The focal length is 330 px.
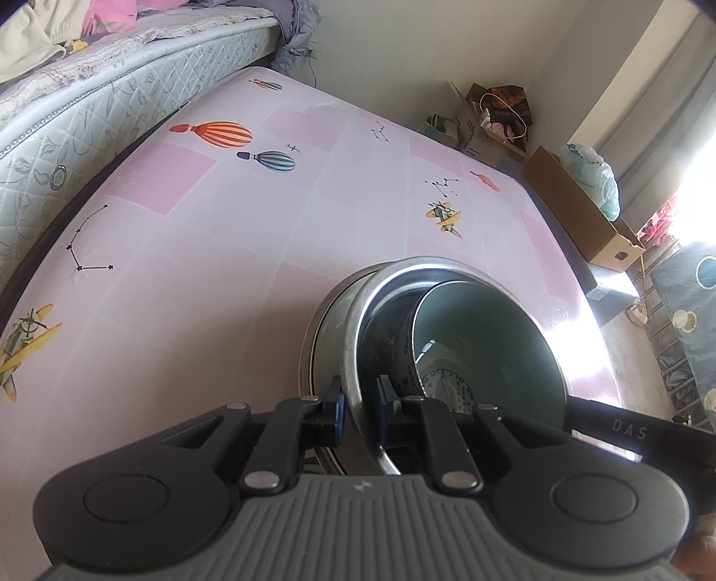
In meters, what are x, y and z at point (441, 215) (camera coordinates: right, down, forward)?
(0.095, -0.107, 0.379)

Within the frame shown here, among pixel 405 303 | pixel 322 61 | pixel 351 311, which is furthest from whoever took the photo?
pixel 322 61

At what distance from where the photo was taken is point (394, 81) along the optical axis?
1.51 m

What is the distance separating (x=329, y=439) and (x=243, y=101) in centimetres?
45.7

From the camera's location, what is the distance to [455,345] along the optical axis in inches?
8.16

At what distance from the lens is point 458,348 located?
0.681 ft

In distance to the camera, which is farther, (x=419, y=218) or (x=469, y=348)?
(x=419, y=218)

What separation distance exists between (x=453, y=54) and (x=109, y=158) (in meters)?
1.66

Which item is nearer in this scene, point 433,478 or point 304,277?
point 433,478

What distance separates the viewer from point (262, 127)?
1.177 feet

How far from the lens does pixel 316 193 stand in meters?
0.32

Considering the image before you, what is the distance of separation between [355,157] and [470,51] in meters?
1.59

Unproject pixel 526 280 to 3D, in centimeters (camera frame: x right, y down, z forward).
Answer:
(20.1, -2.9, 36.9)

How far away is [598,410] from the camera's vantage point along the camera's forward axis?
0.15 meters

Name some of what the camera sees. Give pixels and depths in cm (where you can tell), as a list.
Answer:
- pale green ceramic bowl [483,340]: 20.7 cm
- steel bowl [358,322]: 15.1 cm
- pink table [224,277]: 21.9 cm
- quilted mattress [90,112]
- wider steel dish [320,340]: 15.5 cm

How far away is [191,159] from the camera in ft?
0.91

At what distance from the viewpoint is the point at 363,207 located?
1.078ft

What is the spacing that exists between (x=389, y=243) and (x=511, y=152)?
1438mm
